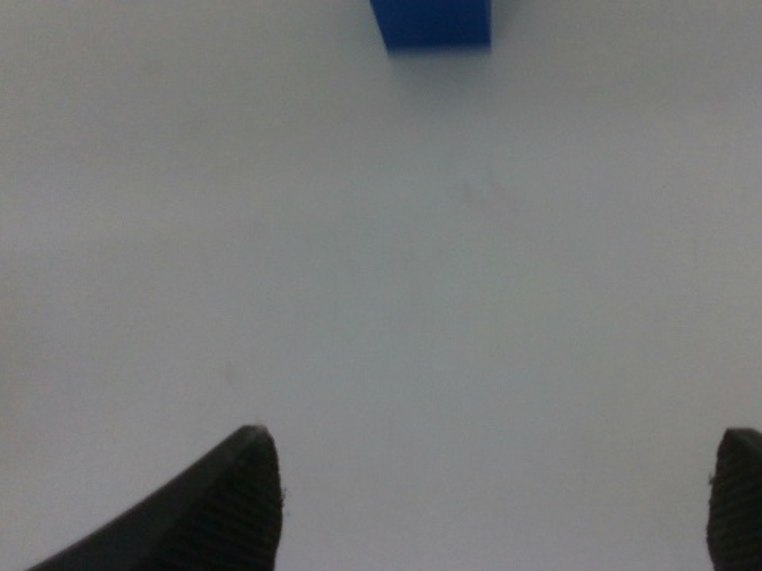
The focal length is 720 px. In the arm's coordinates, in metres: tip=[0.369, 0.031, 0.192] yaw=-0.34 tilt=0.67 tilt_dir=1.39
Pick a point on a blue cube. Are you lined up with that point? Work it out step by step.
Blue cube: at (416, 29)
Spot straight below the gripper: (531, 497)
Offset right in the image: about -0.046 m
Offset up in the image: about 0.199 m
Image right, in the arm's axes = (cos(yaw), sin(yaw)) = (cos(-0.34), sin(-0.34)) = (0.943, -0.333)
Image up, in the arm's axes = (-sin(yaw), cos(yaw)) = (0.333, 0.943)
Move = offset right * image right + offset up * image up = -0.046 * (0.943, -0.333) + 0.199 * (0.333, 0.943) = (0.023, 0.203) m
Target = tip + move = (0.369, 0.031) + (0.023, 0.203) = (0.392, 0.234) m
Distance to move = sqrt(0.023^2 + 0.203^2) = 0.204 m
Lined up (within 0.02 m)? 0.204 >= 0.02, so no
